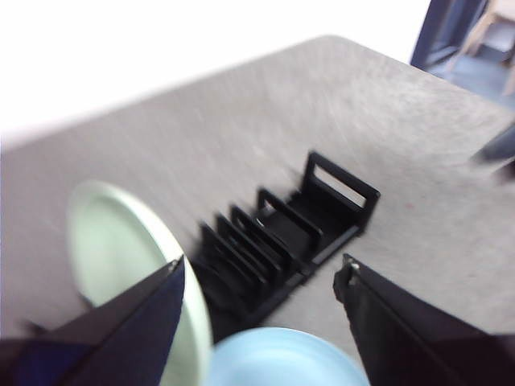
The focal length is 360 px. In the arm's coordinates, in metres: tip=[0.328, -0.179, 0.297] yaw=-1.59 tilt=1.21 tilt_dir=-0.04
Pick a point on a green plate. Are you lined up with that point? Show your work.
Green plate: pixel (121, 242)
Where the gripper would land if lowered vertically: below the image
Gap right in the image: about -0.125 m
Gap up in the image: about 0.149 m
Image right, in the arm's axes = (cos(yaw), sin(yaw)) = (cos(-1.59), sin(-1.59)) = (-0.019, -1.000)
Image up, in the arm's axes = (-sin(yaw), cos(yaw)) = (1.000, -0.019)
Move = gap right * image right + gap up * image up = -0.125 * (-0.019, -1.000) + 0.149 * (1.000, -0.019) = (0.151, 0.122) m
New position = tip + move = (0.328, -0.179) + (0.151, 0.122) = (0.479, -0.057) m
Length of the move = sqrt(0.151^2 + 0.122^2) = 0.194 m
Lined up (within 0.02 m)? 0.194 >= 0.02, so no
